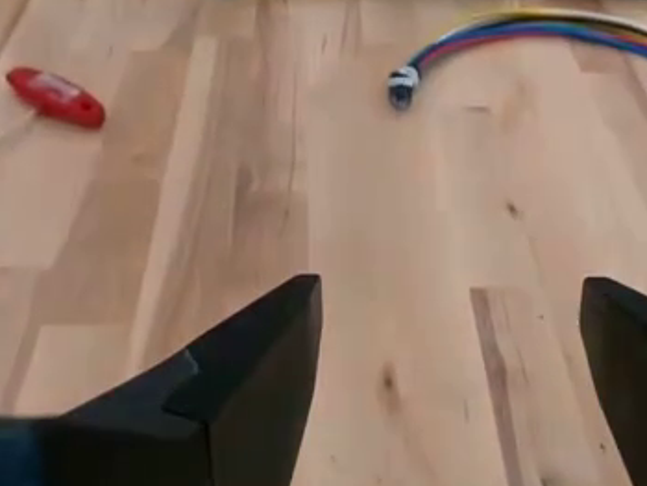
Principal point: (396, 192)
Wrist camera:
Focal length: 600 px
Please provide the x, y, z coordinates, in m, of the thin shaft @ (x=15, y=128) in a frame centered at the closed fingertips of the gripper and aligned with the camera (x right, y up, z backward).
(-0.258, 0.060, -0.272)
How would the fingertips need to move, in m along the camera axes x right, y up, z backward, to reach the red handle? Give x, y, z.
(-0.230, 0.078, -0.275)
